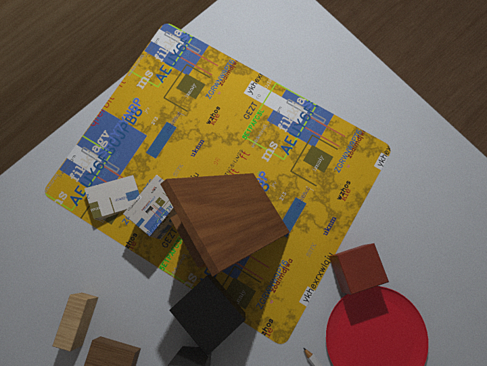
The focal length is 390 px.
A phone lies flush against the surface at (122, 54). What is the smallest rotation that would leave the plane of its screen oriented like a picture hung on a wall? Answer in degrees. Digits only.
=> 0
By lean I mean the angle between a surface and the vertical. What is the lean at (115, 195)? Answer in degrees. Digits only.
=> 73
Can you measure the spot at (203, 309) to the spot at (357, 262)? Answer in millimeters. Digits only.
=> 207
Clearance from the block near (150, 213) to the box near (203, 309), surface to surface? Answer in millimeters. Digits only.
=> 87
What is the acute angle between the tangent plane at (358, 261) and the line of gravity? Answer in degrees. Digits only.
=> 90
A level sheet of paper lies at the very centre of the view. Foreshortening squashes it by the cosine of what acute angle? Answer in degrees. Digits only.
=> 12
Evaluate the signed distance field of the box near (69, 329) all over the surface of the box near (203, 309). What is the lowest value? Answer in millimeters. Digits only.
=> 116
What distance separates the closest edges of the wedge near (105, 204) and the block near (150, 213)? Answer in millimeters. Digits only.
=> 9
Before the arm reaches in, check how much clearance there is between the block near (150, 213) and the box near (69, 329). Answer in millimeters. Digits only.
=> 116
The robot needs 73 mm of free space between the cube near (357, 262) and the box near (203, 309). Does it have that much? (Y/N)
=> Y
